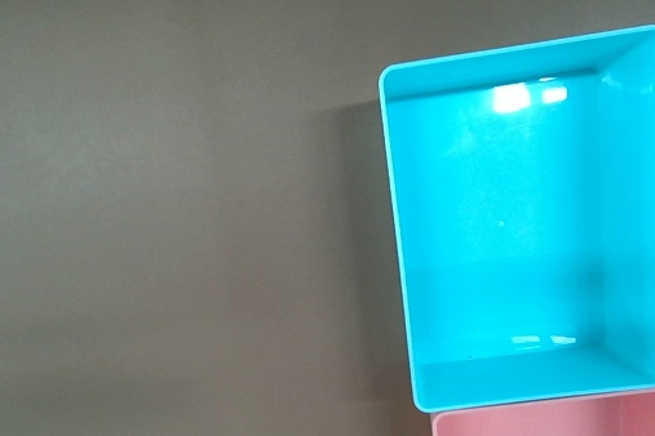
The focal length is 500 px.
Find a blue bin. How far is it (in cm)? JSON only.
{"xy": [527, 151], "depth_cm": 52.2}
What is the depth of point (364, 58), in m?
0.51
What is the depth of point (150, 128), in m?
0.54
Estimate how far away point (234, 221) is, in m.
0.55
